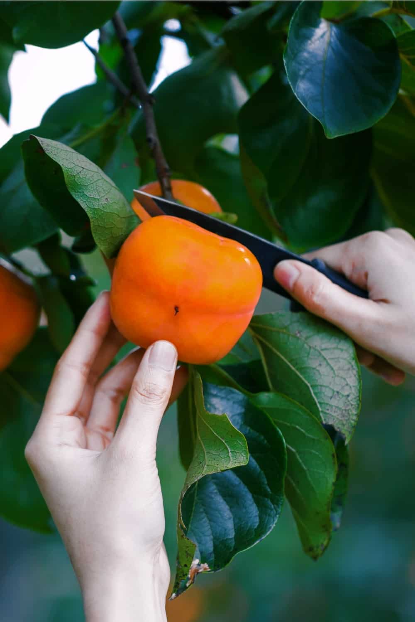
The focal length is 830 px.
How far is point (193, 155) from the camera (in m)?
0.54
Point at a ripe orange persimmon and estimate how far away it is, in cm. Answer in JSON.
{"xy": [184, 289], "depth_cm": 38.8}
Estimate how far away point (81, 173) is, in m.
0.39
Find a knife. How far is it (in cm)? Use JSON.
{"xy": [247, 241], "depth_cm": 46.7}
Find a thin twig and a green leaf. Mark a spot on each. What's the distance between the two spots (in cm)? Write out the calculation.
Thin twig: at (145, 105), depth ≈ 49.0 cm
Green leaf: at (228, 484), depth ≈ 42.2 cm
Offset in the image plane ≈ 21.4 cm
Depth offset = 49.0 − 42.2 = 6.8 cm
Straight-line distance = √(offset in the image plane² + depth offset²) = √(21.4² + 6.8²) = 22.5 cm
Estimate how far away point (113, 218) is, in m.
0.40
